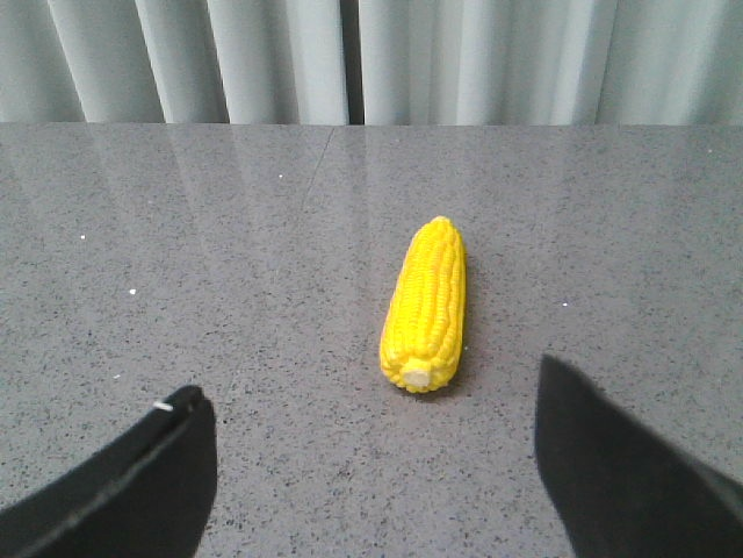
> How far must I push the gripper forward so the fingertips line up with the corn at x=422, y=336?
Around 8.1 in
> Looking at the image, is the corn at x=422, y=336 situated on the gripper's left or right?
Right
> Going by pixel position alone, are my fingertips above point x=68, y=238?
No
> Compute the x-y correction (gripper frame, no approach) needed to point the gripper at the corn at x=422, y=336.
1.1 in to the right, then 3.5 in down
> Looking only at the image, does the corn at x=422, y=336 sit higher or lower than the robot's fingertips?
Higher
